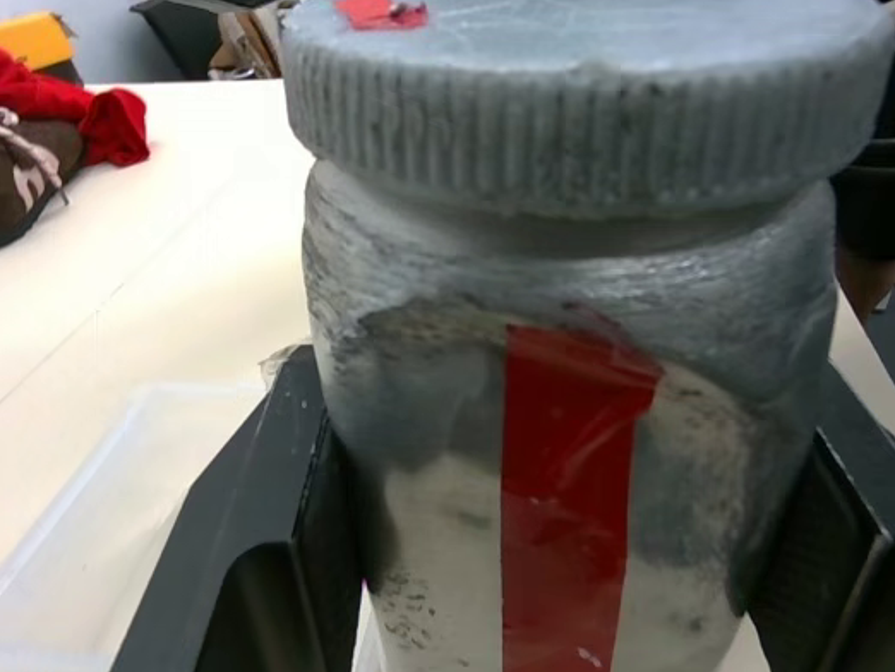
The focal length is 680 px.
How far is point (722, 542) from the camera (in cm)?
6.3
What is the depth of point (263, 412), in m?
0.07
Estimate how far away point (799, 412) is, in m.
0.06
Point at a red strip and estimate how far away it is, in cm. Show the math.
Position in the image: (570, 504)
Endpoints: (501, 510), (627, 514)
Apparent size = √((627 - 501)² + (514 - 510)²) = 126 px
True size ≈ 1.1 cm
Depth = focal length · true size / apparent size = 680 · 1.1 / 126 = 5.9 cm
